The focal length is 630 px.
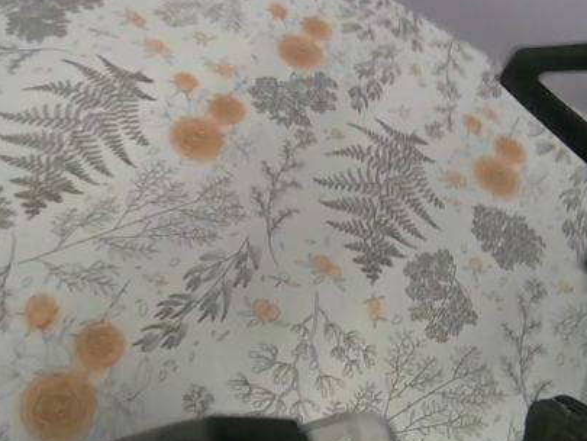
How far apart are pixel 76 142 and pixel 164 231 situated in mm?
91

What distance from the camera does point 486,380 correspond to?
428 millimetres

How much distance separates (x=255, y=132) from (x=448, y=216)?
0.528 ft

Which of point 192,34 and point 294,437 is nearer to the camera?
point 294,437

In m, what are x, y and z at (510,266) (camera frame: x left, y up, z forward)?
(-0.160, -0.034, 0.491)

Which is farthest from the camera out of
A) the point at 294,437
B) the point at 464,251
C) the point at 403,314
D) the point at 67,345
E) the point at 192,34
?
the point at 192,34

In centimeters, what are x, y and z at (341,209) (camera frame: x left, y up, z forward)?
(-3.3, 0.8, 46.7)

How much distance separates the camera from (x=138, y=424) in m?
0.337

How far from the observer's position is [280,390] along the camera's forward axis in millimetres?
375

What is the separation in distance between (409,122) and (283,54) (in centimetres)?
12.2

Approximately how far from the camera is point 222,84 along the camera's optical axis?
0.498 meters

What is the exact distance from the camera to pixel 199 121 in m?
0.469

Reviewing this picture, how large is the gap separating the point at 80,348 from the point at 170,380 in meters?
0.054

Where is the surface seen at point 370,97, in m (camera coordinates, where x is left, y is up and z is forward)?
(-0.064, 0.105, 0.546)

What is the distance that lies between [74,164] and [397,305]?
239 millimetres

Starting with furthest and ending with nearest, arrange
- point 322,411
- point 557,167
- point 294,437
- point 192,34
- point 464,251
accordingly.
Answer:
point 557,167
point 192,34
point 464,251
point 322,411
point 294,437

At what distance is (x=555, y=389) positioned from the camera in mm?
442

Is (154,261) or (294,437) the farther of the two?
(154,261)

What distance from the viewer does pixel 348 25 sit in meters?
0.593

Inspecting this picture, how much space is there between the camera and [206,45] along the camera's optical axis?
517 mm

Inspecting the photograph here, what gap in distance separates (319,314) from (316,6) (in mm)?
320

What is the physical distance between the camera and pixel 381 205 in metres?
0.482

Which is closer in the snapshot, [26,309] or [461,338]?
[26,309]
